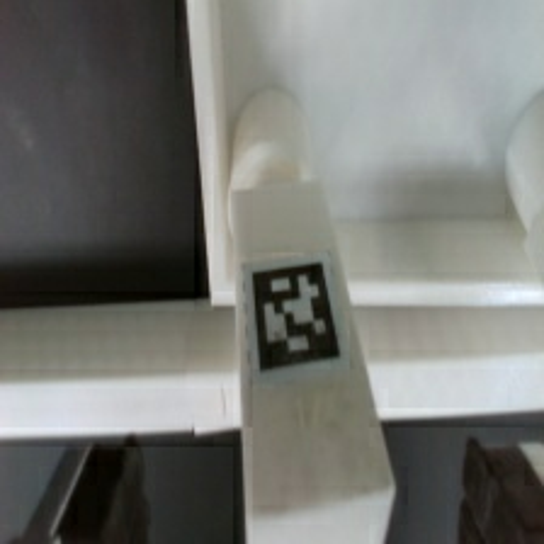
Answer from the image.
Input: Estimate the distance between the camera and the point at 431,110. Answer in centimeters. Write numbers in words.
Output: sixteen centimetres
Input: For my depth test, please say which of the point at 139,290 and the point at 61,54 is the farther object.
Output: the point at 139,290
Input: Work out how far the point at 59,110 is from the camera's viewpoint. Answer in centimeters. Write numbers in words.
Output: sixteen centimetres
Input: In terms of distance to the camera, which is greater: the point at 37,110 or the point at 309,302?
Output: the point at 37,110
